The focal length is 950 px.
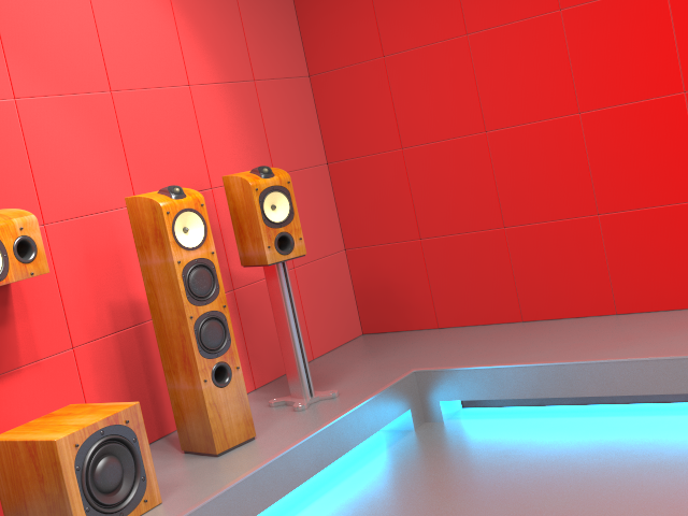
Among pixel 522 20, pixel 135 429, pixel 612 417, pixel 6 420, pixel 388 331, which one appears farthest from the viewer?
pixel 388 331

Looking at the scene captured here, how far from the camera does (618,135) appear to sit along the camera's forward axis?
4459 millimetres

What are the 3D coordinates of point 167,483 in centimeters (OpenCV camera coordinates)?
(-64, 82, 350)

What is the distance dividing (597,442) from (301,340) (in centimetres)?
131

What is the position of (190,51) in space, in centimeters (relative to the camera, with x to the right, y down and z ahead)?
(-73, -99, 455)

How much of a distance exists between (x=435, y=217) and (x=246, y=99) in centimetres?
117

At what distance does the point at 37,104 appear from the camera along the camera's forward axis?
12.4 ft

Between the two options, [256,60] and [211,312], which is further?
[256,60]

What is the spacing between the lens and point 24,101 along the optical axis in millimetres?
3736

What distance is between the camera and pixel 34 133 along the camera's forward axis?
12.3 feet

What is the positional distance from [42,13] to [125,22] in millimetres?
449

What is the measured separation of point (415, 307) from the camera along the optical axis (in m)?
5.27

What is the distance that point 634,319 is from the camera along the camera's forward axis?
14.7 ft

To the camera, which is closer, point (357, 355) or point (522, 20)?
point (522, 20)

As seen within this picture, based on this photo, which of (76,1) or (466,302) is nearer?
(76,1)

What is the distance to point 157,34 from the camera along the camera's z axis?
172 inches

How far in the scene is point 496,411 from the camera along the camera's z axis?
14.3 feet

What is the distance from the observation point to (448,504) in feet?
11.1

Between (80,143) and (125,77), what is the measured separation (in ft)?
1.38

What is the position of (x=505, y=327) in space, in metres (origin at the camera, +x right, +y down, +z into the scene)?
(0.83, 0.36, 4.89)

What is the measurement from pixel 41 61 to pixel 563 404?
265cm

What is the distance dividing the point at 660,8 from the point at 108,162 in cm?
254

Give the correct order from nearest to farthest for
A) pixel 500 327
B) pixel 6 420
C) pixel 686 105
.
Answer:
pixel 6 420, pixel 686 105, pixel 500 327
